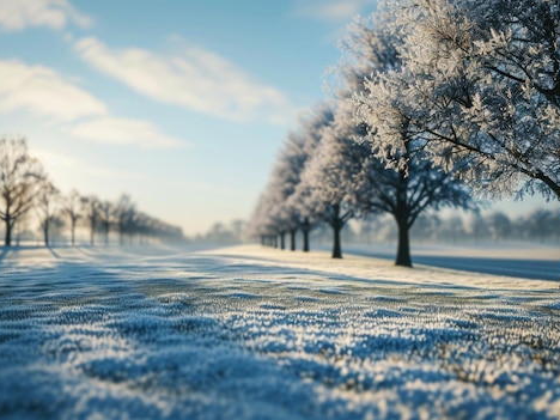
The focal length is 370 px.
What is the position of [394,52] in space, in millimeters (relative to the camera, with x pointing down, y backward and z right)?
(-8491, -19425, 6172)

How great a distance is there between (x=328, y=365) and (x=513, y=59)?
9.03m

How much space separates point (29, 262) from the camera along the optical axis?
839 inches

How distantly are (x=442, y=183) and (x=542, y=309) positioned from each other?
14.1m

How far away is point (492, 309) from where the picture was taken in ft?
22.1

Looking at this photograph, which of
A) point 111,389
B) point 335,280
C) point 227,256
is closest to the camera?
point 111,389

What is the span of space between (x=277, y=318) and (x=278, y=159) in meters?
38.1

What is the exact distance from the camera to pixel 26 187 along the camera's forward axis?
47.6 meters

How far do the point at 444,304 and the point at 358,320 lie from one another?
2696mm

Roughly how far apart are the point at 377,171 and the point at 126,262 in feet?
48.8

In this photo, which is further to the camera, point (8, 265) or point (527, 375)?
point (8, 265)

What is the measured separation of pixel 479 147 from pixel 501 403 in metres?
9.27

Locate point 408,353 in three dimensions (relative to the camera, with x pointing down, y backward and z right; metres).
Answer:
(1.61, -4.05, 1.45)

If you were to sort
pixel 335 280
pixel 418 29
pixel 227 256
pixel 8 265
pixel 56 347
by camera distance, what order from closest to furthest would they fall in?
pixel 56 347 → pixel 418 29 → pixel 335 280 → pixel 8 265 → pixel 227 256

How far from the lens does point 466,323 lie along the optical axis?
215 inches

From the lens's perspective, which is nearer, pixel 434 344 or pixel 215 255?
pixel 434 344

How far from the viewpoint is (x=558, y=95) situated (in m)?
9.55

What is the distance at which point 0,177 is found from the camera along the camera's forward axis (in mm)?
45920

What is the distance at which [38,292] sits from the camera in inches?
331

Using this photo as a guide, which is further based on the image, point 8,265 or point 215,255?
point 215,255

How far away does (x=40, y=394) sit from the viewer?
292cm

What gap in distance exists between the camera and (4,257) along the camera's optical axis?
2735 cm

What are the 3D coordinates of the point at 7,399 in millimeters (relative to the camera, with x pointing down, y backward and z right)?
(1436, -2844, -2061)
